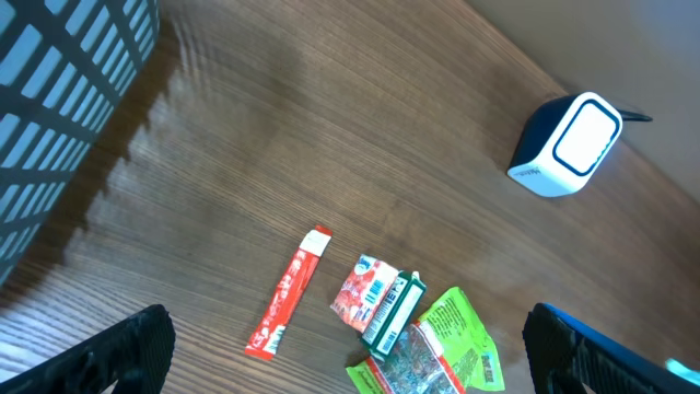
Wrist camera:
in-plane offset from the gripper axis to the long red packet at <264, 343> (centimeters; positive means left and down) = [9, 23]
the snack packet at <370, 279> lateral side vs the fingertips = right
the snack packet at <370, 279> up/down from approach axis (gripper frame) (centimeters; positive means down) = 17
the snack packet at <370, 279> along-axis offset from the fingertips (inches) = 9
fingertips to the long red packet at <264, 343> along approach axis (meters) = 0.20
